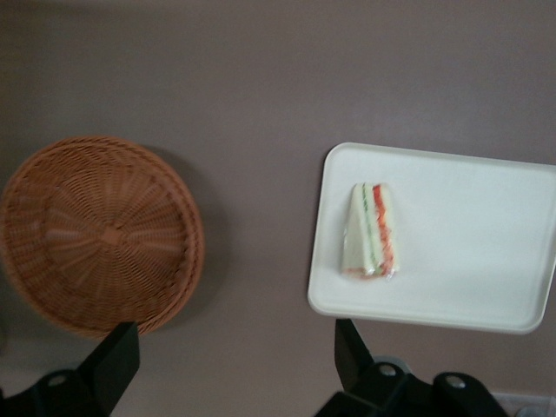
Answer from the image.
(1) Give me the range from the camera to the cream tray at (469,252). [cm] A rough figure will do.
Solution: 52cm.
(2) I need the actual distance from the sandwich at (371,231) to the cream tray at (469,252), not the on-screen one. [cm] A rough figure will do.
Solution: 17cm.
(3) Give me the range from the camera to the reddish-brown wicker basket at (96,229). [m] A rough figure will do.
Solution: 0.51m.
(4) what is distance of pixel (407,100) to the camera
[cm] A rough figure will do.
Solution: 49cm.
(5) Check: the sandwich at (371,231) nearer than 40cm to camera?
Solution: No.
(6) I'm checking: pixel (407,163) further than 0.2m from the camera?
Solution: Yes.
